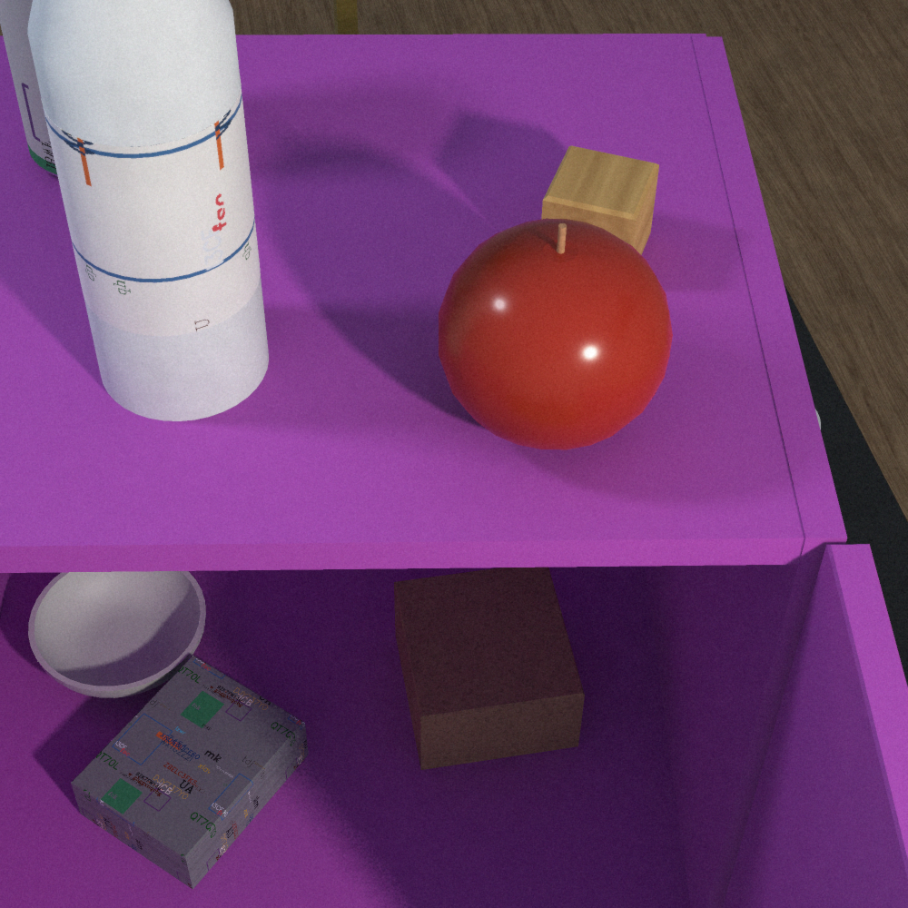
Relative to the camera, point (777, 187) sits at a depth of 115.5 inches.
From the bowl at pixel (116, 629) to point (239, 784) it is 5.4 inches.
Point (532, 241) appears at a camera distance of 19.7 inches.
